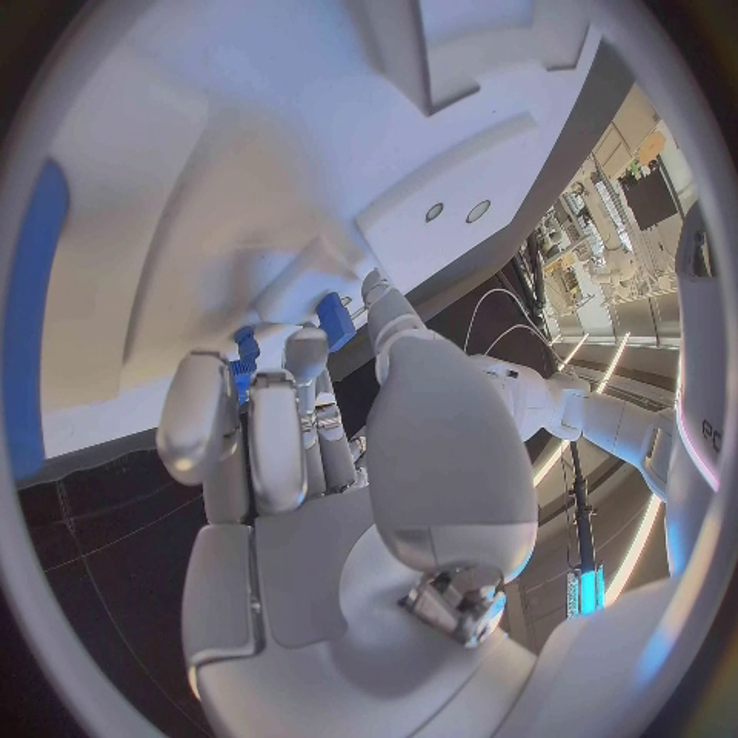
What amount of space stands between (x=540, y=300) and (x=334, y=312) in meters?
0.703

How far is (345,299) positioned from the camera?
0.148m

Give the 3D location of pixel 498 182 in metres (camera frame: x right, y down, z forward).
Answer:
(0.092, -0.101, 0.101)

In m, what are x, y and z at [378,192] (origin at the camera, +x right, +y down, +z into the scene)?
(0.008, -0.067, 0.085)

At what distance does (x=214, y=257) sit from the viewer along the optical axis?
64 millimetres

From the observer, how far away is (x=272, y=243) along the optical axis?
7.8 cm

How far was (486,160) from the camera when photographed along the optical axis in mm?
80

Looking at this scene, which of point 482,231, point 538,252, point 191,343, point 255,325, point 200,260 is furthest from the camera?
point 538,252

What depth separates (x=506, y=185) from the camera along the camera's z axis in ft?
0.357

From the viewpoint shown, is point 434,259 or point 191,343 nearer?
point 191,343

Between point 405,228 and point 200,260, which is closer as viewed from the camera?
point 200,260

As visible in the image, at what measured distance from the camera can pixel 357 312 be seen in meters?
0.184

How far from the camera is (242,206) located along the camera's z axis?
56 mm

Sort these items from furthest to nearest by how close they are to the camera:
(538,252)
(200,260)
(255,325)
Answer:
(538,252) → (255,325) → (200,260)

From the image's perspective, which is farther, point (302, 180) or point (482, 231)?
point (482, 231)

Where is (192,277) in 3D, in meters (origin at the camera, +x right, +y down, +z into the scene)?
(-0.067, -0.029, 0.063)

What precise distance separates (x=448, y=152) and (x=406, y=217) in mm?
36

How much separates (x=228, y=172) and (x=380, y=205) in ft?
0.226

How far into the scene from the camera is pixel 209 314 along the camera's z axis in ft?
0.283

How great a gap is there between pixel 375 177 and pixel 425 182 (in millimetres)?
26

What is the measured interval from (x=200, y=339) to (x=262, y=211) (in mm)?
72

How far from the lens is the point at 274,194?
0.196ft

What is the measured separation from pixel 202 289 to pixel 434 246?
15.1 centimetres
